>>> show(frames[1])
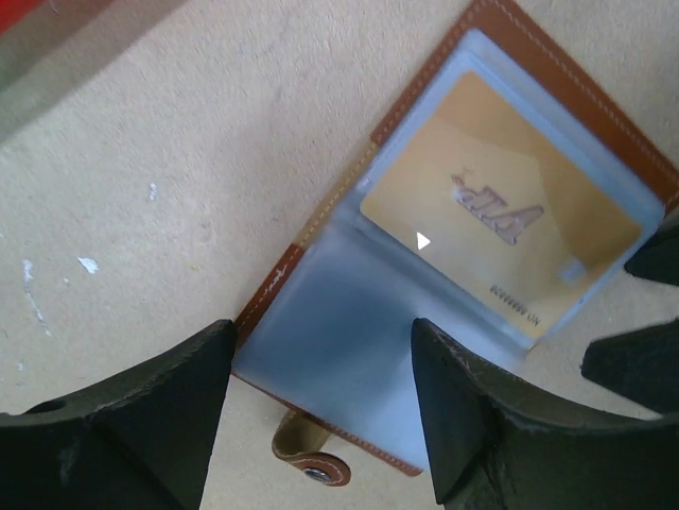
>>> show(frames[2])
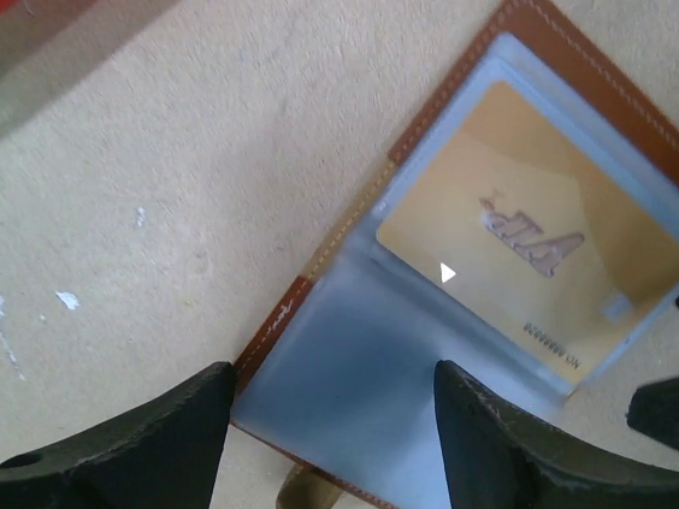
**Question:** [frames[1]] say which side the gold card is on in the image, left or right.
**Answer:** right

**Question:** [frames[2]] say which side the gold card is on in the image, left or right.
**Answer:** right

